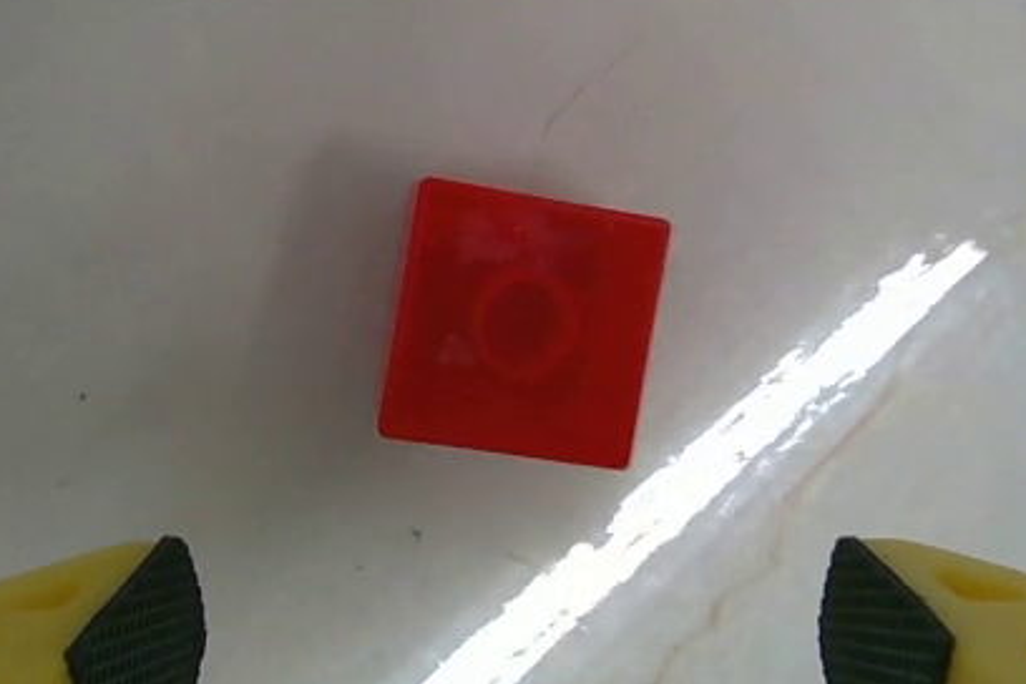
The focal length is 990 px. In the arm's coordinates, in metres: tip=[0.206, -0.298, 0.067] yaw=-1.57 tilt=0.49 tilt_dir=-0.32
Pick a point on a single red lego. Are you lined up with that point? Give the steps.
Single red lego: pixel (524, 323)
Going straight down, the gripper lands at: (452, 471)
Gap right in the image ~ 0.007 m
Gap up in the image ~ 0.023 m
Image right, in the arm's axes = (cos(yaw), sin(yaw)) = (cos(-1.57), sin(-1.57)) = (0.001, -1.000)
Image up, in the arm's axes = (-sin(yaw), cos(yaw)) = (1.000, 0.001)
Move = gap right * image right + gap up * image up = 0.007 * (0.001, -1.000) + 0.023 * (1.000, 0.001) = (0.023, -0.007) m
New position = tip + move = (0.206, -0.298) + (0.023, -0.007) = (0.229, -0.305) m
Distance to move = sqrt(0.023**2 + (-0.007)**2) = 0.024 m
Lined up (within 0.02 m)? 0.024 >= 0.02, so no
